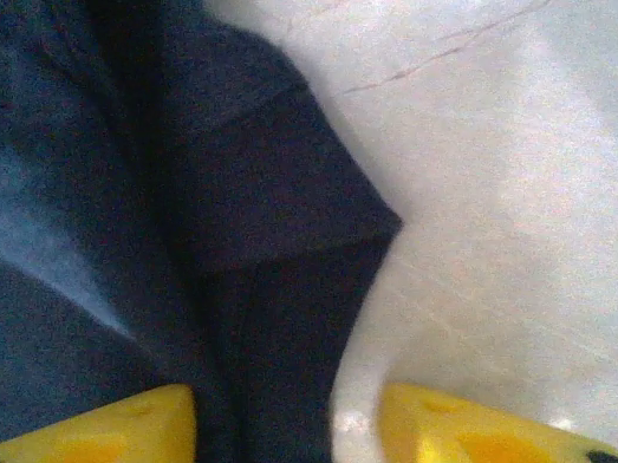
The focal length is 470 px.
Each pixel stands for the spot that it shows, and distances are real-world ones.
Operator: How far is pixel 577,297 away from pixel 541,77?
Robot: 1.4 inches
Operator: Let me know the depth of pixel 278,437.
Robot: 3.7 inches
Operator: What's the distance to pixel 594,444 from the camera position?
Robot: 2.6 inches
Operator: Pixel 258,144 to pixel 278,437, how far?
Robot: 2.3 inches
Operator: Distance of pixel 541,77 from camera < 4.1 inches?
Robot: Yes
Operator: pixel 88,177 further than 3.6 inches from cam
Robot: No
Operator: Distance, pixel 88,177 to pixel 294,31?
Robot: 1.6 inches
